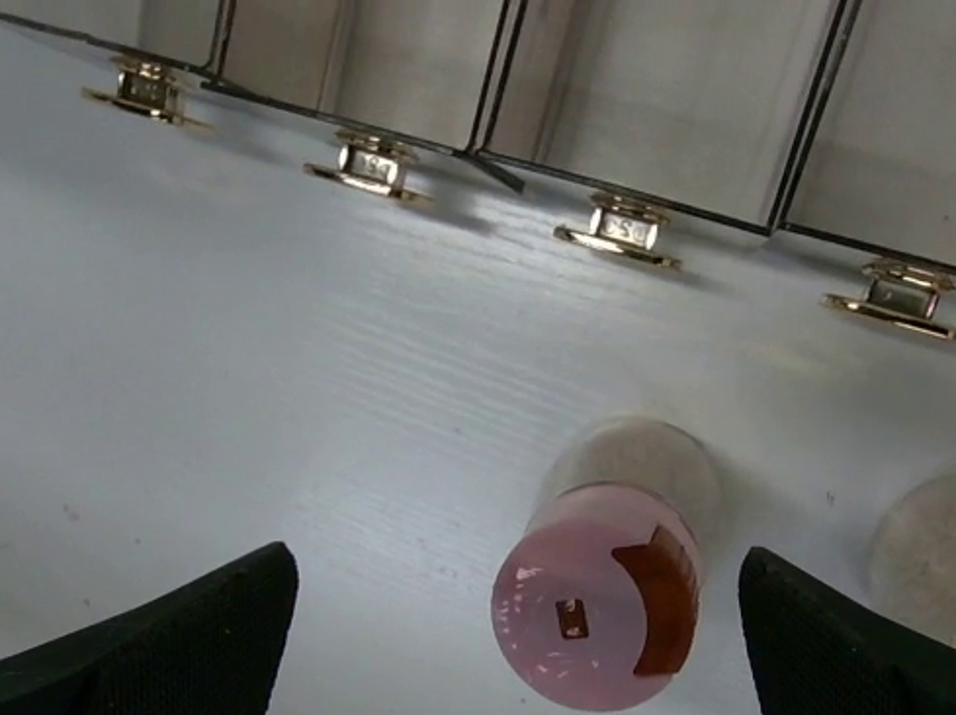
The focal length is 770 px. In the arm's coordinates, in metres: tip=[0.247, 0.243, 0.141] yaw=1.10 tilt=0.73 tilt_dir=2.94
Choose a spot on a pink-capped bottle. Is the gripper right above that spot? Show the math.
Pink-capped bottle: at (599, 587)
Going straight down, the gripper lands at: (543, 532)
Offset right in the image ≈ 0.013 m
Offset up in the image ≈ -0.012 m
Image right, in the arm's axes = (cos(yaw), sin(yaw)) = (cos(1.10), sin(1.10)) = (0.454, 0.891)
Image up, in the arm's axes = (-sin(yaw), cos(yaw)) = (-0.891, 0.454)
Move = offset right · image right + offset up · image up = 0.013 · (0.454, 0.891) + (-0.012) · (-0.891, 0.454) = (0.017, 0.006) m
Goal = tip + move = (0.247, 0.243) + (0.017, 0.006) = (0.264, 0.249) m
Length of the move = √(0.017² + 0.006²) = 0.018 m
Lined up (within 0.02 m)? 0.018 < 0.02, so yes
